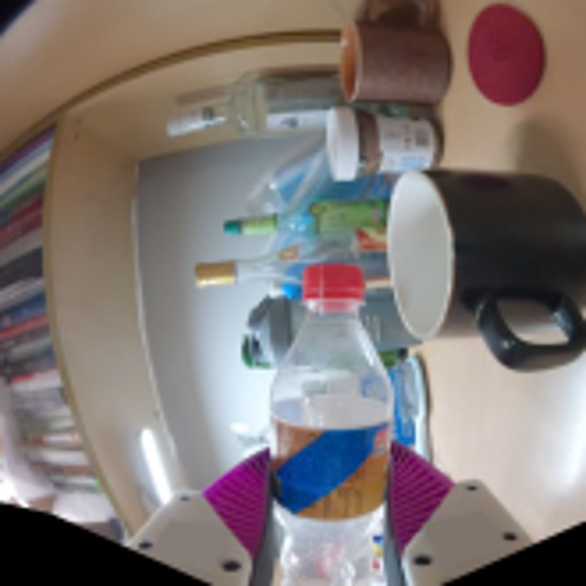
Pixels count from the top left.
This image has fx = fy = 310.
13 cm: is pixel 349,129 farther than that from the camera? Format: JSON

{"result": true}

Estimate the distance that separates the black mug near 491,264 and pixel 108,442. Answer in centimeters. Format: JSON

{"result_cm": 49.5}

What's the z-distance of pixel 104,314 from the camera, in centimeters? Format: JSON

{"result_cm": 43.2}

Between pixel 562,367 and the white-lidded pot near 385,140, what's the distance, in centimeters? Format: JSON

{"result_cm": 25.1}

